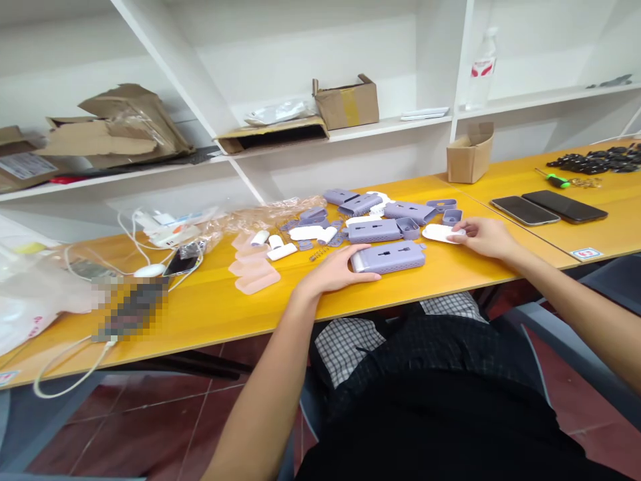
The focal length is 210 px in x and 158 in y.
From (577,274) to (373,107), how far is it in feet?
3.31

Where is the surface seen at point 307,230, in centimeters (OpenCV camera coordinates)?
(-2.9, -3.3, 56.7)

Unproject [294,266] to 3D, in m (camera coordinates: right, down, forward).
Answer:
(-0.052, 0.076, 0.496)

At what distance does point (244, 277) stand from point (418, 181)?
26.05 inches

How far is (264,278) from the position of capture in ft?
1.54

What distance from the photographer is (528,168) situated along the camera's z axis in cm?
59.5

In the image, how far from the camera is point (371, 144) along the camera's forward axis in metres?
0.98

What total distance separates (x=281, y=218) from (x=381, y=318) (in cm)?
47.9

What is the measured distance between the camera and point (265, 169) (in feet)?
3.24

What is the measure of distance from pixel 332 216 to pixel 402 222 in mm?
218

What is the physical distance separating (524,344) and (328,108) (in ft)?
3.47

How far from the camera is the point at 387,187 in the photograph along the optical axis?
28.15 inches

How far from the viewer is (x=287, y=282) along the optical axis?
18.11 inches

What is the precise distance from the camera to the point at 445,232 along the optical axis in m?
0.41

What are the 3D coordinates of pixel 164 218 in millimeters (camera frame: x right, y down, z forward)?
(-499, -98, 830)

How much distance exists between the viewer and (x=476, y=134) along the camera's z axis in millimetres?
598

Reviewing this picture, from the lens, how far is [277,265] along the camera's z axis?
1.686ft

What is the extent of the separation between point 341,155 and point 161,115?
64.0cm
